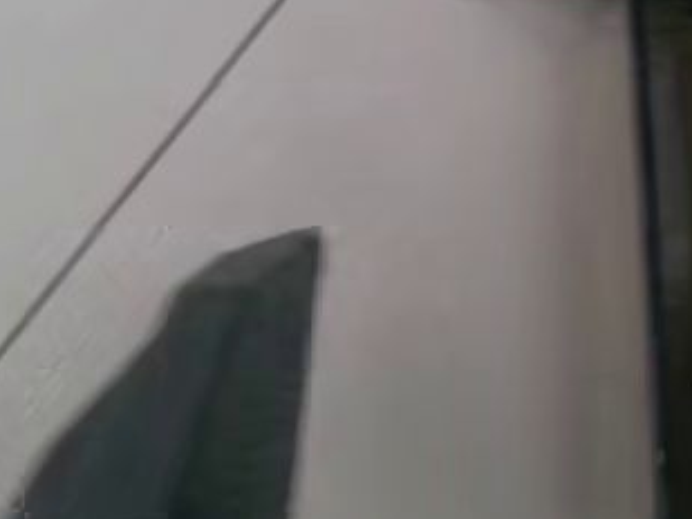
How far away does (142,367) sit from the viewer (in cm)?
7.7

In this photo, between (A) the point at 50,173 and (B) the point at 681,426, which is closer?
(B) the point at 681,426

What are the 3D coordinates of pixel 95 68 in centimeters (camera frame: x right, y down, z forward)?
(-3.8, -2.9, 13.8)

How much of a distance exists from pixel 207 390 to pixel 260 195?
5.6 cm

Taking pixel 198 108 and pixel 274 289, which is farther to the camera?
pixel 198 108

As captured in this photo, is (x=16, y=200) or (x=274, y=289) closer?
(x=274, y=289)

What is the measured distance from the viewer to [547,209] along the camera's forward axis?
0.111m

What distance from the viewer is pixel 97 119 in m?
0.134

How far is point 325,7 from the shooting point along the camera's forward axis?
13.1 centimetres

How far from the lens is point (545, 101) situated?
116 mm

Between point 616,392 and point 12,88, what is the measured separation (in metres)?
0.100

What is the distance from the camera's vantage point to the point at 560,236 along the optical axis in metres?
0.109

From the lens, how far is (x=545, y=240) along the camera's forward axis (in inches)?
4.29

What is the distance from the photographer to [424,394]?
10.5 centimetres

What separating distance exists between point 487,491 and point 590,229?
3.4cm

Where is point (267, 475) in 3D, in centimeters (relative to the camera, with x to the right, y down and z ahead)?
(-0.7, 2.0, 8.5)

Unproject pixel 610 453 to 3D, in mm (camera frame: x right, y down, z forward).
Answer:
(29, 22, 97)

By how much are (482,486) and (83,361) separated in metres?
0.055

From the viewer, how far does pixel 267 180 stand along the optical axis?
4.87 inches

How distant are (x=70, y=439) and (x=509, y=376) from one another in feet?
0.169

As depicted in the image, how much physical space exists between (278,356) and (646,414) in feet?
0.136
